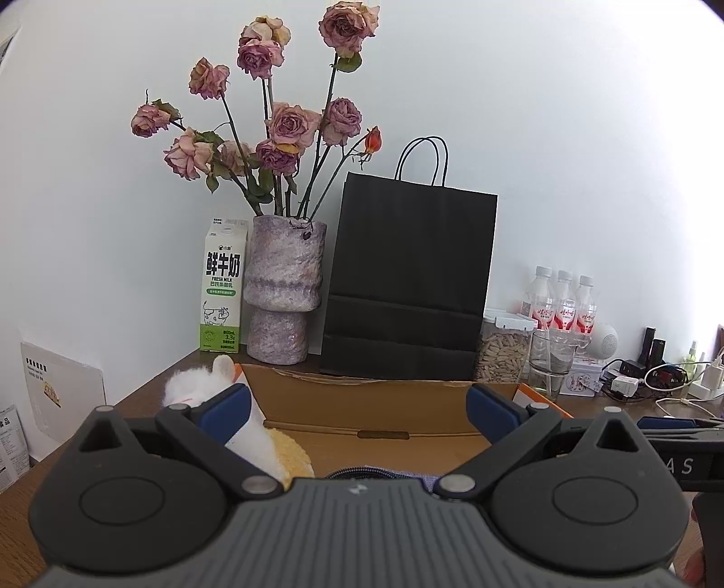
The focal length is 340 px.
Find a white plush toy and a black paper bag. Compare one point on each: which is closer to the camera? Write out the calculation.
White plush toy: at (270, 450), depth: about 17.6 cm
Black paper bag: at (411, 266), depth: about 53.1 cm
Depths: 17.6 < 53.1
Closer: white plush toy
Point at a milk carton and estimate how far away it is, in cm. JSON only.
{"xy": [225, 252], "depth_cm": 53.8}
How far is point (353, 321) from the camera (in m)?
0.536
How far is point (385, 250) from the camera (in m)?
0.529
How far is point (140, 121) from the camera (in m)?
0.394
